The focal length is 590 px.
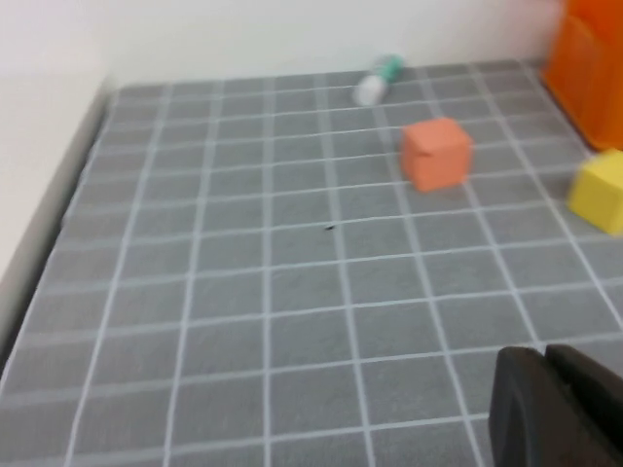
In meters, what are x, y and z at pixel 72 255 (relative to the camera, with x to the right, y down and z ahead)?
(-0.159, 0.009, 0.399)

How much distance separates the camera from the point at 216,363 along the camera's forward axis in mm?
323

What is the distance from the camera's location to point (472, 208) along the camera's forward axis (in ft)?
1.334

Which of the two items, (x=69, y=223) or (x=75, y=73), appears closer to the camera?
(x=69, y=223)

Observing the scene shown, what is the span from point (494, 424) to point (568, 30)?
0.453 m

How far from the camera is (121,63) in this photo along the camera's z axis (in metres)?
0.583

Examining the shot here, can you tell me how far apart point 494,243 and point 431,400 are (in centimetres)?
12.8

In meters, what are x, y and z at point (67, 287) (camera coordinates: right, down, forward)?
(-0.153, 0.029, 0.376)

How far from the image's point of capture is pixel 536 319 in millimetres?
330

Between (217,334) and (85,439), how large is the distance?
86 millimetres

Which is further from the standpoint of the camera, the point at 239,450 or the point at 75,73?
the point at 75,73

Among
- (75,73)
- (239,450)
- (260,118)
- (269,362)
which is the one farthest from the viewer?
(75,73)

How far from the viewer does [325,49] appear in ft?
1.865

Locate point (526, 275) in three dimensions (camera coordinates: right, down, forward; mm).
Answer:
(131, 20, 355)

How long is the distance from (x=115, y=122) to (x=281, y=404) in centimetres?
34.2

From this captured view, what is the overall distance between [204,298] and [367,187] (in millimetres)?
150

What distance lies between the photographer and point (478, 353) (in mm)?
315

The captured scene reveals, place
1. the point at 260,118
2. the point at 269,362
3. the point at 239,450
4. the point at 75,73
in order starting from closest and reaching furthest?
the point at 239,450
the point at 269,362
the point at 260,118
the point at 75,73

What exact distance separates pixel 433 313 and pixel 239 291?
0.385 feet

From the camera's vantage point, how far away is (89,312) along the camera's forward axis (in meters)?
0.358

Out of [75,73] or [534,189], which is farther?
[75,73]

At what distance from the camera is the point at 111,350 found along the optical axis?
33.5 centimetres

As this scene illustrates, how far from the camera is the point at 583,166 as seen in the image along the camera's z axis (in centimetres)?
37.8
